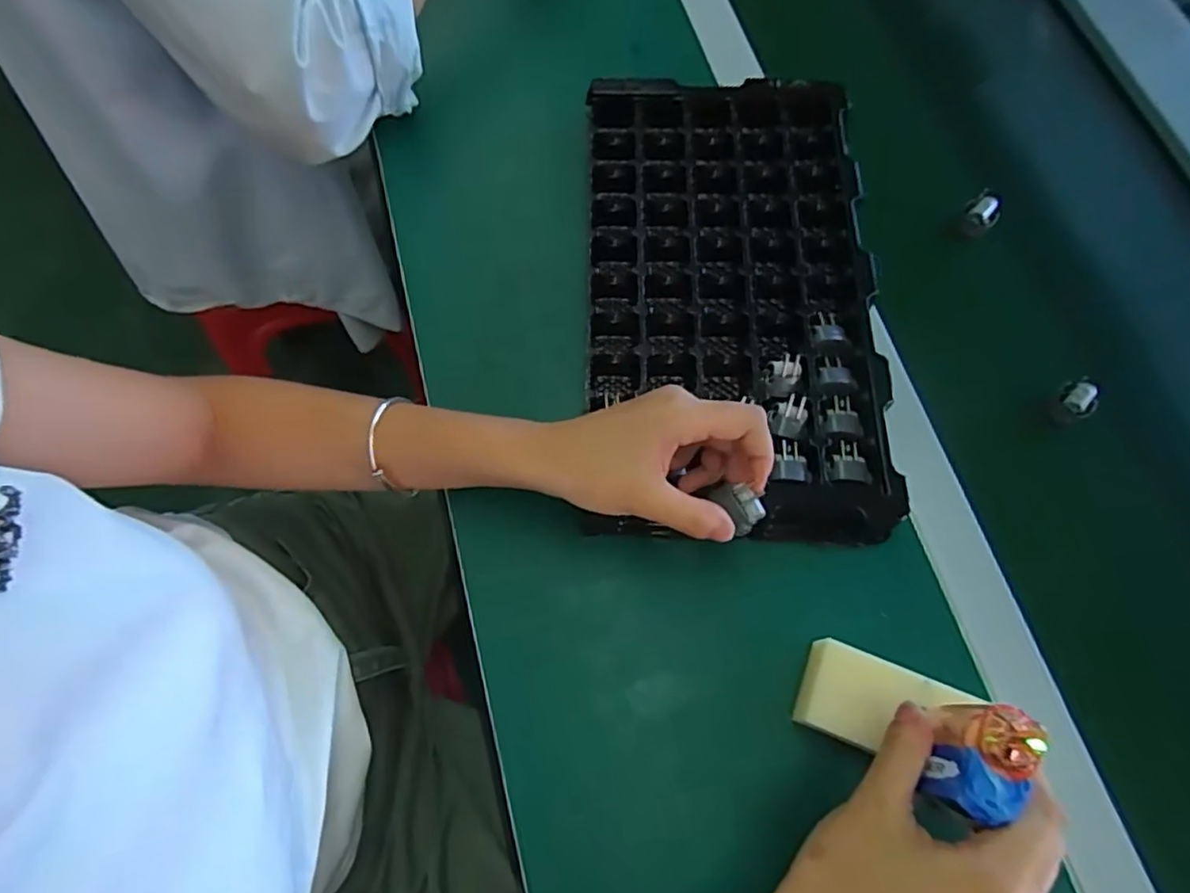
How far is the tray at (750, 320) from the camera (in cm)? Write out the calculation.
Edges: (756, 79), (756, 538)
True size ~ 33.1 cm
Size in pixels = 538 - 79 = 459 px
Focal length ~ 630 px
Depth = focal length * true size / size in pixels = 630 * 33.1 / 459 = 45.4 cm
